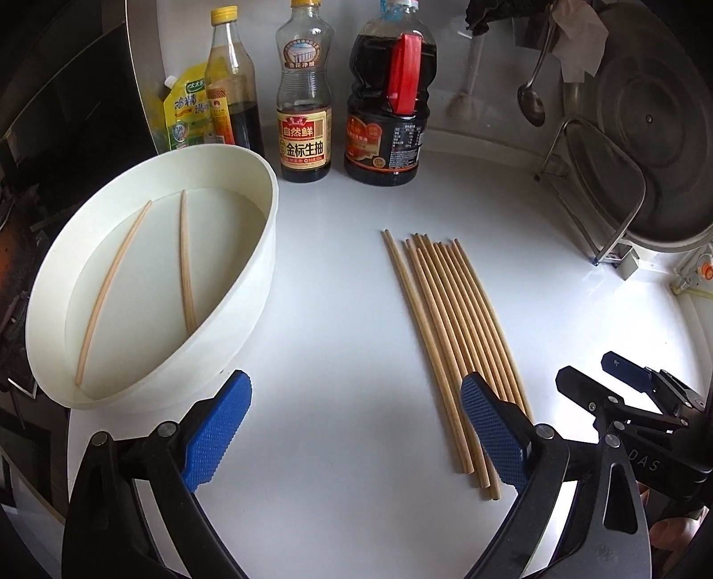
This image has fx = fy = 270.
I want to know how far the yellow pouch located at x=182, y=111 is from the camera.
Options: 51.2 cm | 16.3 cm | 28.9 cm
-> 28.9 cm
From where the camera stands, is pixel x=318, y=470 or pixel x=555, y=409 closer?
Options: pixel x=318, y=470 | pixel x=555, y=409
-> pixel x=318, y=470
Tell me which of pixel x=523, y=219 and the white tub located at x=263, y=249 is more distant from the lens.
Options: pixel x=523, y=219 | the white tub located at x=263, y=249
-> pixel x=523, y=219
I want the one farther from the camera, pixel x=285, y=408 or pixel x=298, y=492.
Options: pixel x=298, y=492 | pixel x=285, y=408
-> pixel x=285, y=408
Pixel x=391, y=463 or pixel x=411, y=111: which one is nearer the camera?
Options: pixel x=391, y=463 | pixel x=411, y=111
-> pixel x=391, y=463
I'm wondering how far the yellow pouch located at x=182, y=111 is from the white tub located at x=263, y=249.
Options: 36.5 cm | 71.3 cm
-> 36.5 cm
